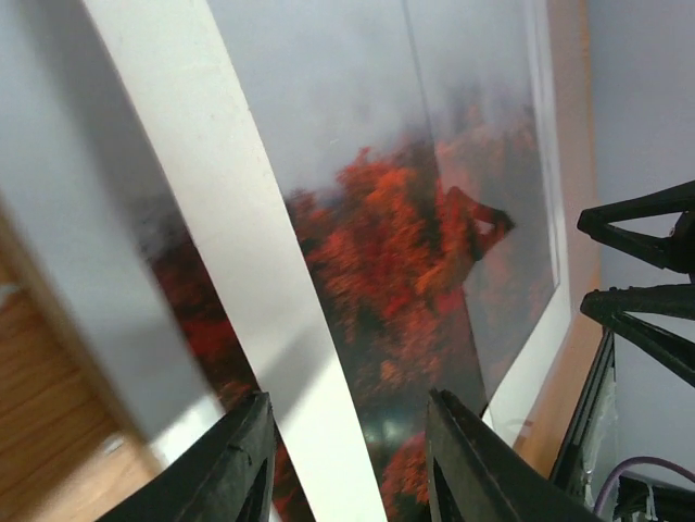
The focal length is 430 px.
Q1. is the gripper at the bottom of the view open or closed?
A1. it's open, with a gap between its two fingers.

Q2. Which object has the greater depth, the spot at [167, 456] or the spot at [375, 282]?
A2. The spot at [375, 282]

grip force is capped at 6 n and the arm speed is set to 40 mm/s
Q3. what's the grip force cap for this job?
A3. 6 n

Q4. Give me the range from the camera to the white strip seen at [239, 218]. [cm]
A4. Roughly 11 cm

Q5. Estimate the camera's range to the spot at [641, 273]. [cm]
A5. Roughly 49 cm

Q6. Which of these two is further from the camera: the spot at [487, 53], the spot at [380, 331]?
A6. The spot at [487, 53]

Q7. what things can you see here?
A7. dark gripper fingers, white strips, red-orange foliage, a wood-look surface, black pointed fingers, a purple cord

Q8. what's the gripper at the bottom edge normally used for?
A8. it's used for grabbing and holding things.

